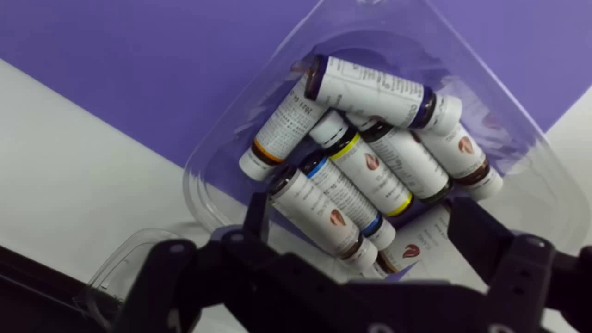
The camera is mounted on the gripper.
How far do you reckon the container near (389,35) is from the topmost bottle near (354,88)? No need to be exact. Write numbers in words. Six centimetres.
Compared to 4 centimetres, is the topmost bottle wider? No.
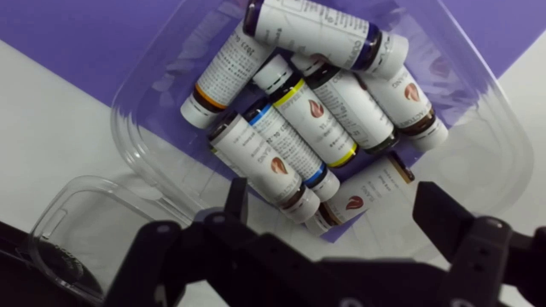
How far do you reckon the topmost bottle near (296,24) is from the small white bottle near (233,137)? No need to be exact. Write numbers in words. Seven centimetres.
